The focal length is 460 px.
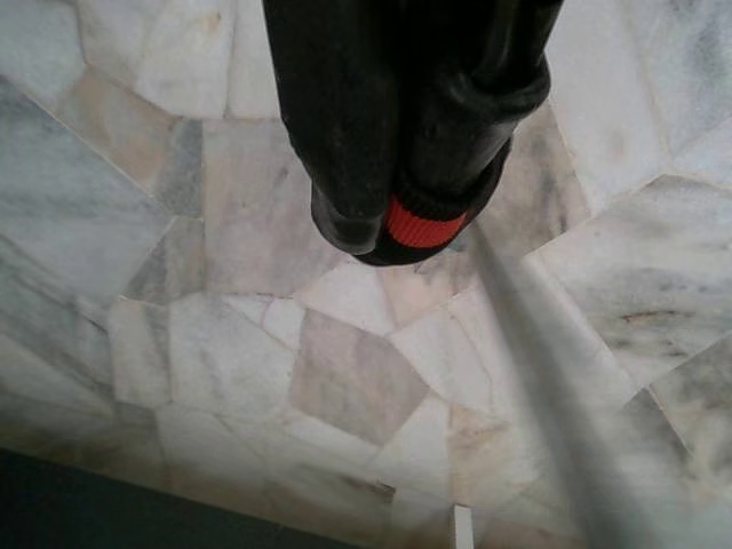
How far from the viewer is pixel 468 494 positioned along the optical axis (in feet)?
3.26

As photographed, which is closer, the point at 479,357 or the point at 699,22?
the point at 699,22

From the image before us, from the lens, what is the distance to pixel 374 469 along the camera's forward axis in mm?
992

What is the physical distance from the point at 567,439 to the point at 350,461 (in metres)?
0.45

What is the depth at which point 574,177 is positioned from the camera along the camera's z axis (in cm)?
67.0

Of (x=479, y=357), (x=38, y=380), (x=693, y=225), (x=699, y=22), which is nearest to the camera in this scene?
(x=699, y=22)

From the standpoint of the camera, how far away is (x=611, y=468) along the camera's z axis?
91.4 cm

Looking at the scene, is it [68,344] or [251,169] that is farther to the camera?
[68,344]

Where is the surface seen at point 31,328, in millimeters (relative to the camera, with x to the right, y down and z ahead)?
(-683, 98, 923)

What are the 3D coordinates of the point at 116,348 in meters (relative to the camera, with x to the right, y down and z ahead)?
(-0.509, 0.137, 0.921)

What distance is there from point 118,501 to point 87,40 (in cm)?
73.7

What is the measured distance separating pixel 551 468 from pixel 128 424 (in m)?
0.92

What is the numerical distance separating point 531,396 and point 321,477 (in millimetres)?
494

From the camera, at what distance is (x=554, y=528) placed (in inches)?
39.88

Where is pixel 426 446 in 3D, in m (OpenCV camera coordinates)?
(0.120, 0.342, 0.945)

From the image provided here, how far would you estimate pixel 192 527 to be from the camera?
2.529 feet

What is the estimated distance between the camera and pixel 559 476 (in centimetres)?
93.9

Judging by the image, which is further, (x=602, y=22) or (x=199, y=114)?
(x=199, y=114)

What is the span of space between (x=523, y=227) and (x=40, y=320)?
93.4 centimetres

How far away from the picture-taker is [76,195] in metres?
0.79

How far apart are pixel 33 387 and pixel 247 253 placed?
625 mm

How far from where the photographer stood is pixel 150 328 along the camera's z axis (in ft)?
2.93

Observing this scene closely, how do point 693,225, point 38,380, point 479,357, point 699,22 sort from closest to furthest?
point 699,22, point 693,225, point 479,357, point 38,380
